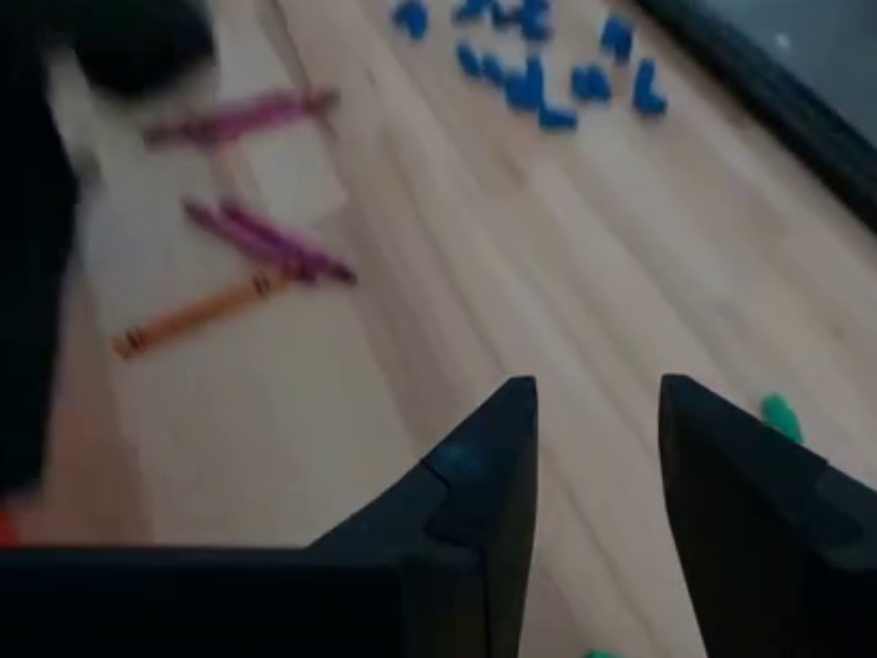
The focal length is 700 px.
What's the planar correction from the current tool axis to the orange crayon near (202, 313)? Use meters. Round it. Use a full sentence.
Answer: In gripper coordinates, pointing the fingers straight at the orange crayon near (202, 313) calls for a shift of 0.17 meters left and 0.08 meters down.
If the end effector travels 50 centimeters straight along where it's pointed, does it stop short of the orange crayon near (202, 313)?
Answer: no
